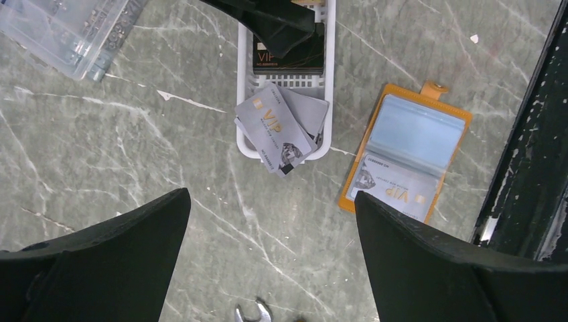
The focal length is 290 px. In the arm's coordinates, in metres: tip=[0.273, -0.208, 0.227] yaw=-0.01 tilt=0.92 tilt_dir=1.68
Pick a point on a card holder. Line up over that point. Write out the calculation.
Card holder: pixel (416, 129)
Going straight down, the gripper lands at: (304, 180)
Error right in the image: about 0.131 m
Error up in the image: about 0.062 m
Image right, in the arm's axes = (cos(yaw), sin(yaw)) = (cos(-0.01), sin(-0.01)) = (1.000, -0.010)
Image up, in the arm's axes = (-sin(yaw), cos(yaw)) = (0.010, 1.000)
Move = error right * image right + error up * image up = 0.131 * (1.000, -0.010) + 0.062 * (0.010, 1.000) = (0.132, 0.061) m
Target = tip + move = (0.273, -0.208) + (0.132, 0.061) = (0.405, -0.147) m
Length of the move = sqrt(0.132^2 + 0.061^2) = 0.145 m
Lined up already (within 0.02 m)? 0.145 >= 0.02, so no
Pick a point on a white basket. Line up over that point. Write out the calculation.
White basket: pixel (316, 85)
Going straight down, the gripper lands at: (304, 180)
Error right in the image: about 0.015 m
Error up in the image: about 0.117 m
Image right, in the arm's axes = (cos(yaw), sin(yaw)) = (cos(-0.01), sin(-0.01)) = (1.000, -0.010)
Image up, in the arm's axes = (-sin(yaw), cos(yaw)) = (0.010, 1.000)
Move = error right * image right + error up * image up = 0.015 * (1.000, -0.010) + 0.117 * (0.010, 1.000) = (0.016, 0.117) m
Target = tip + move = (0.273, -0.208) + (0.016, 0.117) = (0.289, -0.091) m
Length of the move = sqrt(0.016^2 + 0.117^2) = 0.118 m
Lined up already (within 0.02 m)? 0.118 >= 0.02, so no
